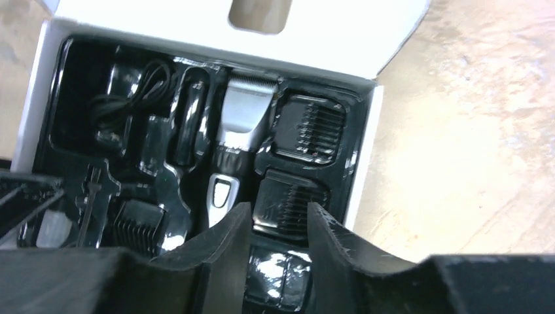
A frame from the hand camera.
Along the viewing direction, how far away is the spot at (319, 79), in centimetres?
Around 22.0cm.
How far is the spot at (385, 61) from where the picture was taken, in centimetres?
Around 20.0cm.
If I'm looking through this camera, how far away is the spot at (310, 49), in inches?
Around 8.3in.
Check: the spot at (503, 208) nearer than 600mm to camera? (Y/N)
Y.
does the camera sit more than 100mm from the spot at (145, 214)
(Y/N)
Y.
